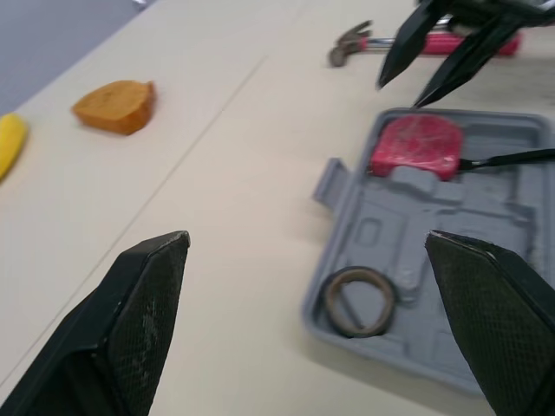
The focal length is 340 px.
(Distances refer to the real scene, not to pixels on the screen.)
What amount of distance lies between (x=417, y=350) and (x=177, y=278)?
0.143 meters

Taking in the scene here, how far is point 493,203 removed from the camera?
219mm

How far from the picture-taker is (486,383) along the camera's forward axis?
0.243 feet

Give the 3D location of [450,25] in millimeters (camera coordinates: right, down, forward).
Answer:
(127, -136, 253)

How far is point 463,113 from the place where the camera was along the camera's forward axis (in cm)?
26.2

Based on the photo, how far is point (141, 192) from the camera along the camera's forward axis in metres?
0.354

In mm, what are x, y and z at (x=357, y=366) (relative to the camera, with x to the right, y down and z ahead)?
(43, 87, 187)

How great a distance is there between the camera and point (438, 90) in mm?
230

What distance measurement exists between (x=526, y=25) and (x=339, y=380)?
0.236 meters

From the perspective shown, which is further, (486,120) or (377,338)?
(486,120)

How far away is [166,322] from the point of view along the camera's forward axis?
80mm

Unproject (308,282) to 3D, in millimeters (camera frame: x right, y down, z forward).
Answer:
(19, 50, 229)

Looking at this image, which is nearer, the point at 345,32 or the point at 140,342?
the point at 140,342

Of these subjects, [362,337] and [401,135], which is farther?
[401,135]

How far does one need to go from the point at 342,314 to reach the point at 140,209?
0.233m

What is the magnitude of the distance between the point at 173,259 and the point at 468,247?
0.238ft

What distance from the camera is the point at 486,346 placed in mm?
74

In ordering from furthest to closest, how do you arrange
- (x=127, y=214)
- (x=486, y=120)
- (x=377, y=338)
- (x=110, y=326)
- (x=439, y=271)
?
(x=127, y=214), (x=486, y=120), (x=377, y=338), (x=439, y=271), (x=110, y=326)

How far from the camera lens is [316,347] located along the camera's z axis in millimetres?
201

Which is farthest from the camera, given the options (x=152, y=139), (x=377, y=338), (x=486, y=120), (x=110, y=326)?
(x=152, y=139)

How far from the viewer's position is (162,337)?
0.078m

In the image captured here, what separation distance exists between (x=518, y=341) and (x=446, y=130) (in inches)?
8.66

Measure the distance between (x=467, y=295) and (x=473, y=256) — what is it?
0.010m
